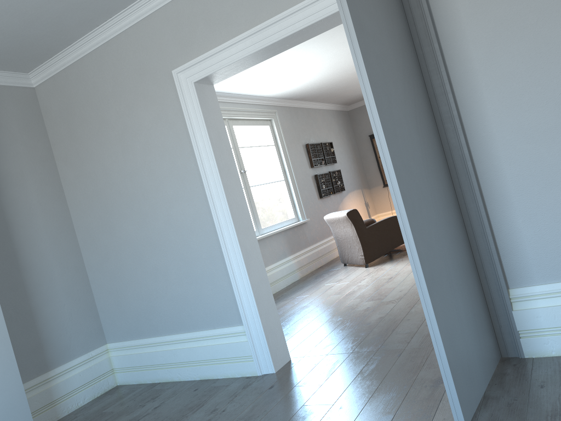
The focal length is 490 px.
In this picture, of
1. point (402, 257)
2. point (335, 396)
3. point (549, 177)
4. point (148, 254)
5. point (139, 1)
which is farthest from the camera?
point (402, 257)

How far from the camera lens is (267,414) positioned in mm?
2699

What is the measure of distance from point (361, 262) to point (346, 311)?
6.70ft

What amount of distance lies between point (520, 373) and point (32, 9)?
353 cm

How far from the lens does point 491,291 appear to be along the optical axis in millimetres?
2553

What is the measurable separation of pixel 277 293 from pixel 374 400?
3896 mm

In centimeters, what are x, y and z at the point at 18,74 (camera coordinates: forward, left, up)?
(401, 217, 109)

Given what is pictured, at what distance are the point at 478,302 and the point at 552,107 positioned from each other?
1.02m

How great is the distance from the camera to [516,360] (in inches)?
98.0

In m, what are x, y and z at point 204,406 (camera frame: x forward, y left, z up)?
(3.09, 0.49, -1.26)

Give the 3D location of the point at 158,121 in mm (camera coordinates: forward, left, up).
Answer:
(3550, 891, 624)

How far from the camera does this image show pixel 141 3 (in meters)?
3.39

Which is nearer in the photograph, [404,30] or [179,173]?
[404,30]

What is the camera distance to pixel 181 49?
336 cm

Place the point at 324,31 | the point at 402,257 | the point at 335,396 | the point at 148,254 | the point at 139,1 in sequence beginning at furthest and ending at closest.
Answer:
the point at 402,257
the point at 148,254
the point at 139,1
the point at 324,31
the point at 335,396

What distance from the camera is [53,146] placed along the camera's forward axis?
4.18 m

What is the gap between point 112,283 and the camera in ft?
13.3

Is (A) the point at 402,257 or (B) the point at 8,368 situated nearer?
(B) the point at 8,368

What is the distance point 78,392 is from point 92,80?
2.47m

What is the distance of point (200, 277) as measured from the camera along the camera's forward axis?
3562mm

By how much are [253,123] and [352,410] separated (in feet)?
17.2

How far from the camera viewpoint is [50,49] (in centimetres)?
375

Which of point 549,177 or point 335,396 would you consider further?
point 335,396
